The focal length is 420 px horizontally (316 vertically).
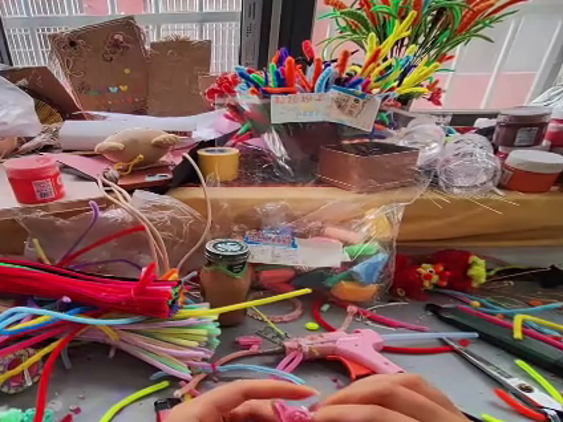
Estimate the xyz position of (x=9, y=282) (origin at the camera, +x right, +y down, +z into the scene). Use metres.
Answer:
(-0.266, 0.092, 0.364)

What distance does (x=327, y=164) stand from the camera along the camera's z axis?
24.20 inches

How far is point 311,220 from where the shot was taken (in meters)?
0.510

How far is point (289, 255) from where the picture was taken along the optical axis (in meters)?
0.510

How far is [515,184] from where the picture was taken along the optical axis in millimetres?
617

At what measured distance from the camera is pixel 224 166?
0.597m

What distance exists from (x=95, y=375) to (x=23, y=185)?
279 millimetres

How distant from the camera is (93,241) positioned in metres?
0.473

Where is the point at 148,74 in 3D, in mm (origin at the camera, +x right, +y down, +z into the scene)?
(-331, -447, 1036)

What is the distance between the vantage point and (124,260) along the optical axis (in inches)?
20.32

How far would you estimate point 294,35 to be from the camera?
1.035 metres

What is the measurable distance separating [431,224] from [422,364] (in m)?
0.224

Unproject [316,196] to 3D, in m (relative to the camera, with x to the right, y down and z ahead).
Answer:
(0.038, -0.022, 0.530)

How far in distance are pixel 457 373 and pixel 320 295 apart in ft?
0.554

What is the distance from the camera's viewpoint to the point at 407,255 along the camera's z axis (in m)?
0.594
